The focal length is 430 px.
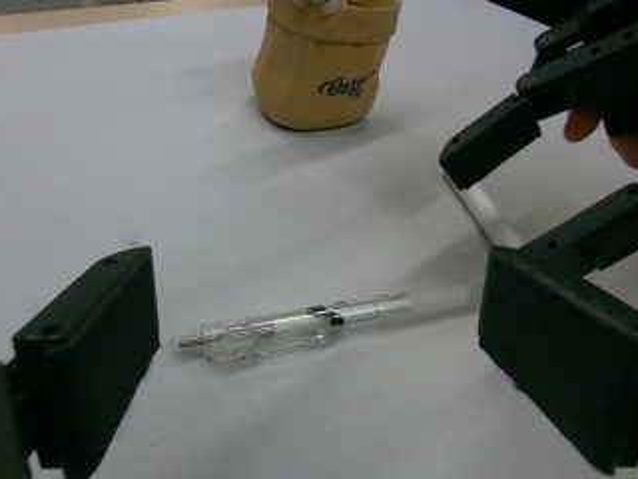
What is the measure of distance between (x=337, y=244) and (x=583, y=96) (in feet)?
0.39

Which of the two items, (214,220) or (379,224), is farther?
(379,224)

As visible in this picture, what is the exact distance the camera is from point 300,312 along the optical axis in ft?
0.56

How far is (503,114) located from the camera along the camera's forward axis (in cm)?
18.3

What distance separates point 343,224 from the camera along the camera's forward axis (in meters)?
0.23

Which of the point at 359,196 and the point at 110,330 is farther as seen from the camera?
the point at 359,196

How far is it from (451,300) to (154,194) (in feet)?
0.50

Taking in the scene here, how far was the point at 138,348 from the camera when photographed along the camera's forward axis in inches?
3.29

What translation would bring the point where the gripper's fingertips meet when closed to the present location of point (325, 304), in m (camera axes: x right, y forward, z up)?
(0.002, 0.073, -0.020)

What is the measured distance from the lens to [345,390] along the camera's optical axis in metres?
0.16

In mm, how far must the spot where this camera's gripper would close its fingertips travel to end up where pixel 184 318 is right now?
81

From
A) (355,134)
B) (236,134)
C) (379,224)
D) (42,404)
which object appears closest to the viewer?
(42,404)

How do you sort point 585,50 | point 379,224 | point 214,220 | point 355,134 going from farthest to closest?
point 355,134 → point 379,224 → point 214,220 → point 585,50

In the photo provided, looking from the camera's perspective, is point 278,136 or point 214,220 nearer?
point 214,220

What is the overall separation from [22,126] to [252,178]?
13.8 cm

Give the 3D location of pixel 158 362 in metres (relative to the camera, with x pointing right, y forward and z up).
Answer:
(-0.059, 0.154, -0.045)

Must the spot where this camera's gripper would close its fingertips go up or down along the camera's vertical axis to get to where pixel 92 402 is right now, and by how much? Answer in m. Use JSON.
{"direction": "down", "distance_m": 0.018}

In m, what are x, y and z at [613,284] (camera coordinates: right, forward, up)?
(0.150, 0.232, -0.023)

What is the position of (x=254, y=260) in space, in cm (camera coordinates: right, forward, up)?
(-3.0, 19.8, -1.0)

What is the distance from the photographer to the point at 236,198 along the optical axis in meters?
0.23

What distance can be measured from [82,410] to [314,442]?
3.89 inches

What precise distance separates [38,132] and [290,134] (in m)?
0.15

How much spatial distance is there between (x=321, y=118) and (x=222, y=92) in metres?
0.08

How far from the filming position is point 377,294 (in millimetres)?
198

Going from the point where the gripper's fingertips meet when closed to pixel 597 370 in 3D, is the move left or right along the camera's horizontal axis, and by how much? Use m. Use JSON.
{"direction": "right", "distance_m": 0.042}

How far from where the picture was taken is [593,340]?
2.76 inches

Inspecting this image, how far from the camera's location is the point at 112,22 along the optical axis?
0.36m
